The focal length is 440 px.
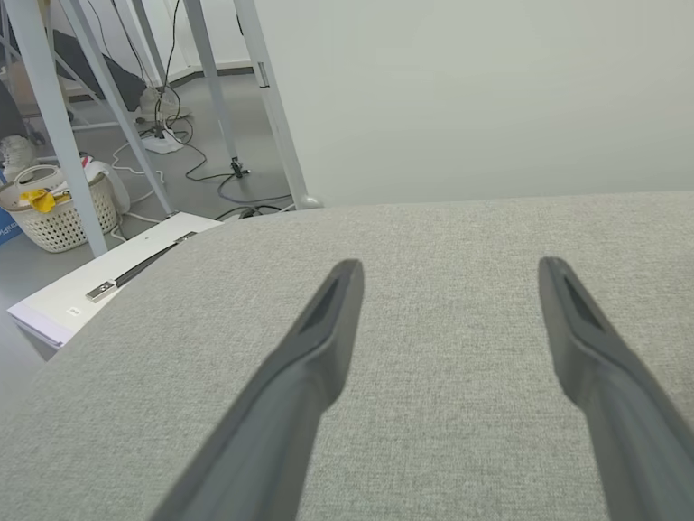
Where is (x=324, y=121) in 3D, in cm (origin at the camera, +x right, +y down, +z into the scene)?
(-3.0, -19.2, 61.3)

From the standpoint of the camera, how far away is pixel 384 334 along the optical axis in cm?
25.6

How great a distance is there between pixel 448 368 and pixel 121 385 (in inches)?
7.55

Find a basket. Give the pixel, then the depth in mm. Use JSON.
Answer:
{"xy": [61, 212], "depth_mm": 1137}

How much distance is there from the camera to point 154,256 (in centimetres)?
77.3

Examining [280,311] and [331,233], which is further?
[331,233]

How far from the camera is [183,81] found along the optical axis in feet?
8.82

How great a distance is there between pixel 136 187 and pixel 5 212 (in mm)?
319

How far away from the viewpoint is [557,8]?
43.5cm

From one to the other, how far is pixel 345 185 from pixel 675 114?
1.472ft

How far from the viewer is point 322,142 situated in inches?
24.92

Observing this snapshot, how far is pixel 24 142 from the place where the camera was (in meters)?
1.74

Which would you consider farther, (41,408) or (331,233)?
(331,233)

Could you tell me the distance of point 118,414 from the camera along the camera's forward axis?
0.26m

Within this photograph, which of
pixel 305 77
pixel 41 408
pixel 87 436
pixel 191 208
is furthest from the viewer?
pixel 191 208

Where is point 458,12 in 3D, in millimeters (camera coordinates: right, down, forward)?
(124, -284, 473)

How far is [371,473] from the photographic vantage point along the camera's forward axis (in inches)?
7.60

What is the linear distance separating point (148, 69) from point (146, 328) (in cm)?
229.4
